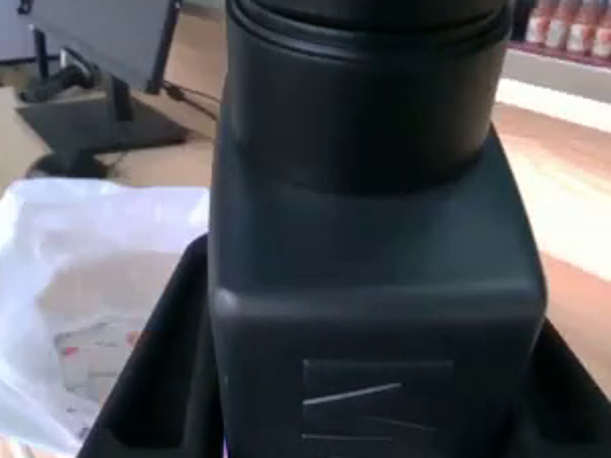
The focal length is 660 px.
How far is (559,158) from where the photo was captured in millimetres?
567

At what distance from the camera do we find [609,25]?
1.93m

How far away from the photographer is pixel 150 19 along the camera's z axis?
2.684ft

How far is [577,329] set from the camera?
1.710 feet

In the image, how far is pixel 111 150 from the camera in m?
0.87

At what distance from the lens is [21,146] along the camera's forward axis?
2.903 feet

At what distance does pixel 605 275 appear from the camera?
558 millimetres

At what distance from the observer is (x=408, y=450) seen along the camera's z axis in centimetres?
8.5
